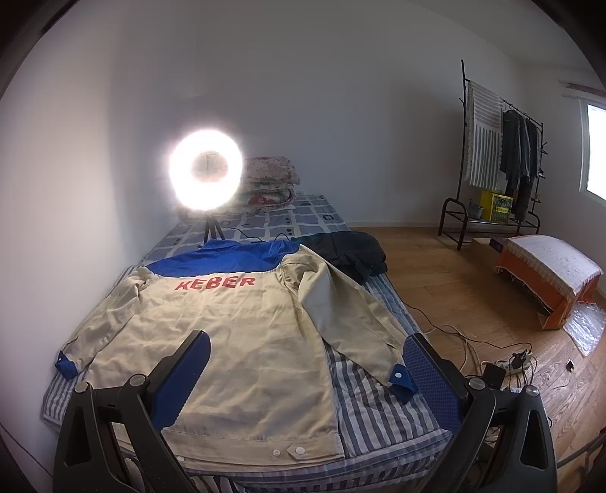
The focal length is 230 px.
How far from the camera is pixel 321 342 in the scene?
0.55 m

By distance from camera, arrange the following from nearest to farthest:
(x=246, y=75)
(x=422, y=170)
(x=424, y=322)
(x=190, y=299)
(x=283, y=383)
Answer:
(x=283, y=383) → (x=190, y=299) → (x=424, y=322) → (x=246, y=75) → (x=422, y=170)

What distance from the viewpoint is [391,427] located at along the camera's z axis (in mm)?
332

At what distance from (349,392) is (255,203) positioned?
1.22 m

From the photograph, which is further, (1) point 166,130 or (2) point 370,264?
(1) point 166,130

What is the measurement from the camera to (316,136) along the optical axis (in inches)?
68.05

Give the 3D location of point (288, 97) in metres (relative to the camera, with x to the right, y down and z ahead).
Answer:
(-0.116, -1.326, 1.549)

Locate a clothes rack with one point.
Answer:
(463, 120)

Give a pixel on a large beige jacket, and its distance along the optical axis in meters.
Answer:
(235, 330), 0.562 meters

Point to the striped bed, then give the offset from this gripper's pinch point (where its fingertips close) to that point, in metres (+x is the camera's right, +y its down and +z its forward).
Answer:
[371,402], offset (0.136, 0.241, 0.264)

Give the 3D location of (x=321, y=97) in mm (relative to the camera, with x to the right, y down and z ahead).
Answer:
(155, -1353, 1573)

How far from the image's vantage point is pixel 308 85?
4.979 feet

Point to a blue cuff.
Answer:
[402, 381]

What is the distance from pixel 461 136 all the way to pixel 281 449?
2.74 metres

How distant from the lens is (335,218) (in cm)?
141.0

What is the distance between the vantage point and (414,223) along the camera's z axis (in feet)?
7.26

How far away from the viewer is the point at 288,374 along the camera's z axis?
459mm

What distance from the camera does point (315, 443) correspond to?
12.39 inches

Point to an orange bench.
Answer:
(549, 273)

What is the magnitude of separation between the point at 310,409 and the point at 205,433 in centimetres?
20.5

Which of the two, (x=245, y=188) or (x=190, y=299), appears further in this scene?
(x=245, y=188)

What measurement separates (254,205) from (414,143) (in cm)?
159.3

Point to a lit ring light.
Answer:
[206,176]
